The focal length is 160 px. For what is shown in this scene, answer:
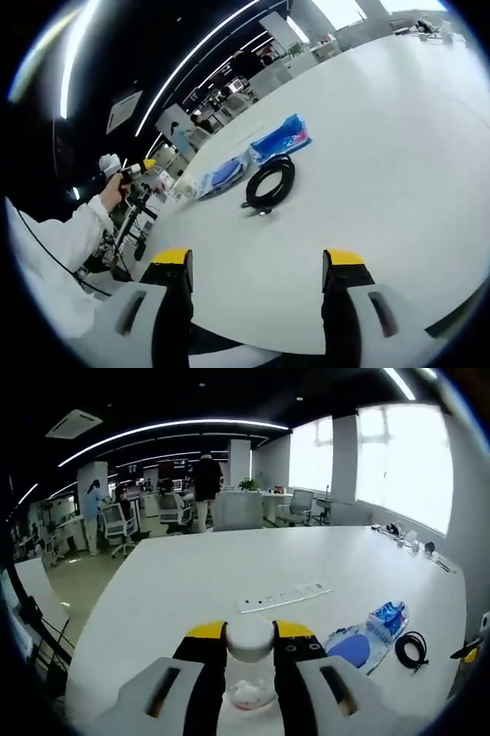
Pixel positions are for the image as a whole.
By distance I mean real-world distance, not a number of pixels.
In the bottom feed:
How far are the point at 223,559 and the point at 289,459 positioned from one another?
4.540m

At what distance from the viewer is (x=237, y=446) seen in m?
4.944

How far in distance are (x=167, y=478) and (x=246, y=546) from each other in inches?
110.79

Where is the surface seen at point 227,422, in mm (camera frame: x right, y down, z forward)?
(-670, -3658, 3558)

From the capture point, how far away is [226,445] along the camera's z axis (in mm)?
5250

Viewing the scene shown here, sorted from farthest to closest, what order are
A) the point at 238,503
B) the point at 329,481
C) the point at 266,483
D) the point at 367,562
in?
the point at 266,483, the point at 329,481, the point at 238,503, the point at 367,562

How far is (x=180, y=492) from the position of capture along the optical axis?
2744 mm

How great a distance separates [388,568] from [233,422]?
14.634ft

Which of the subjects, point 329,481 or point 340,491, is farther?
point 329,481

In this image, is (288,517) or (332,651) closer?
(332,651)

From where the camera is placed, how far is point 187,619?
1.079 ft

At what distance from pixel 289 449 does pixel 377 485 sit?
3066 millimetres

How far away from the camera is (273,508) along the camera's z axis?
3518 mm

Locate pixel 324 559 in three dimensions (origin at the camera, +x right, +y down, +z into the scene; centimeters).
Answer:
(30.7, 3.8, 61.4)

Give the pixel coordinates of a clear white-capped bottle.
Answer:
(250,663)

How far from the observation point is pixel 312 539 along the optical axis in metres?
0.823

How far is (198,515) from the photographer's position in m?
2.519

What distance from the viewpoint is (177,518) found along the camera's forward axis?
2.417 metres
